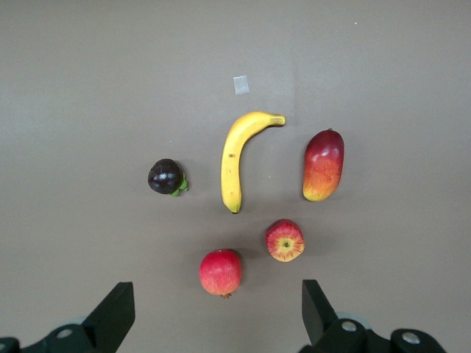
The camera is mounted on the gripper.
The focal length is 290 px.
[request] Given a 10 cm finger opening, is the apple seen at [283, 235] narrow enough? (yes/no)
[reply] yes
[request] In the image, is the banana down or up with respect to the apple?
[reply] up
